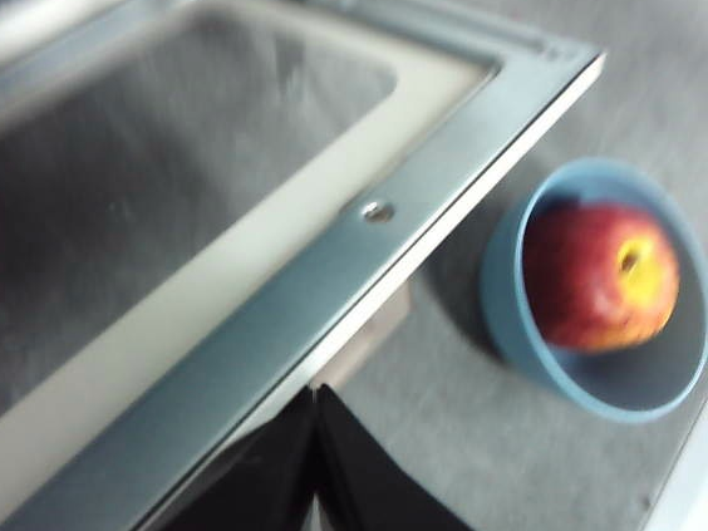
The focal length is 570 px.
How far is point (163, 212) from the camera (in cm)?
18.4
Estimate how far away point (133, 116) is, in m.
0.22
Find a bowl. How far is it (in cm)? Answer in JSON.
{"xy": [639, 382], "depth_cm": 28.5}
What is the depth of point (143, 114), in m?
0.22
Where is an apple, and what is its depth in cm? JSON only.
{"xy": [600, 261], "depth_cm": 27.0}
